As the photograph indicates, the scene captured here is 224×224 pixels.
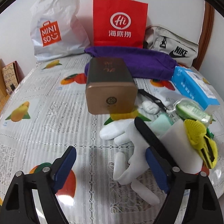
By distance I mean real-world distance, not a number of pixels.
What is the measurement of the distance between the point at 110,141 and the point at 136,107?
9.1 cm

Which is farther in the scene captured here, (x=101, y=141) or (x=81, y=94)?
(x=81, y=94)

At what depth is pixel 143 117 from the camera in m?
0.196

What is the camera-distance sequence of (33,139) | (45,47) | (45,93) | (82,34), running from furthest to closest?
(82,34)
(45,47)
(45,93)
(33,139)

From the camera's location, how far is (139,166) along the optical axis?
0.349 ft

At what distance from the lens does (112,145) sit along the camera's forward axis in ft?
0.508

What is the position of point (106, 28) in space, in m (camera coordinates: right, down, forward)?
(-0.022, -0.359, 0.351)

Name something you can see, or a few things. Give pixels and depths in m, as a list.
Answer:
- black strap (150, 136): 0.119 m

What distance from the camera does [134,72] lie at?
264mm

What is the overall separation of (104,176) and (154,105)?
15.0 centimetres

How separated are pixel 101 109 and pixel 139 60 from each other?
11.55 inches

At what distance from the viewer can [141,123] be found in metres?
0.124

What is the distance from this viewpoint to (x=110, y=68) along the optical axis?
0.184 meters

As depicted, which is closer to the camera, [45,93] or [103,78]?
[103,78]

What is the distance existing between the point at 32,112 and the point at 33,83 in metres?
0.136

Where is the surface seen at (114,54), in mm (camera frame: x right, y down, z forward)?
(8, -233, 384)

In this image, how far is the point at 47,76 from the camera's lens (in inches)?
11.00

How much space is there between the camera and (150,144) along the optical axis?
11.9cm
